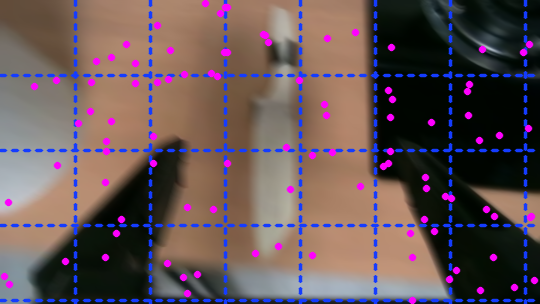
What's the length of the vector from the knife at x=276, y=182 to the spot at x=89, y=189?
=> 19.1 cm
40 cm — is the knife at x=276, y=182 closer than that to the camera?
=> Yes
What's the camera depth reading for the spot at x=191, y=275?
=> 26.4 cm
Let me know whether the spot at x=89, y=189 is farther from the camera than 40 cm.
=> No
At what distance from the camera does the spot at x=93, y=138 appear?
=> 29.8 cm
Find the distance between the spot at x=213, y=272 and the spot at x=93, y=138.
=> 19.3 cm
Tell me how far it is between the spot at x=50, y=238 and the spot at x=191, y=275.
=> 14.0 cm
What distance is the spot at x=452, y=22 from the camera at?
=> 36.8 cm
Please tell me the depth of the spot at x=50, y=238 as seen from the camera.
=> 26.2 cm
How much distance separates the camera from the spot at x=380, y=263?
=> 27.7 cm
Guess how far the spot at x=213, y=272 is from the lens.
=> 26.5 cm
